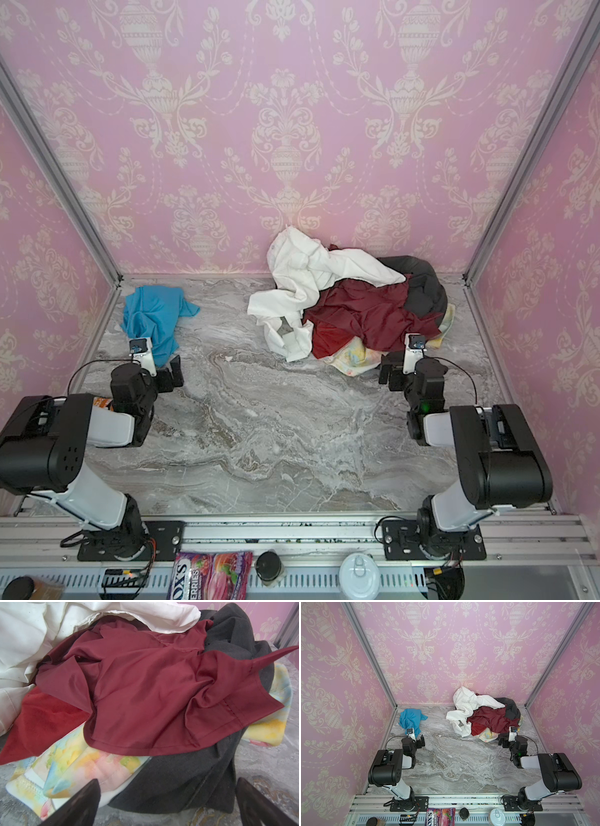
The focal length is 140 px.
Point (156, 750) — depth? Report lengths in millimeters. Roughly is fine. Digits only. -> 143
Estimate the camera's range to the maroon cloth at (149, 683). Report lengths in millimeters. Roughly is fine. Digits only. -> 172
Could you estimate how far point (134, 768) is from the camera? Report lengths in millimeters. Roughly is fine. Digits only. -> 141
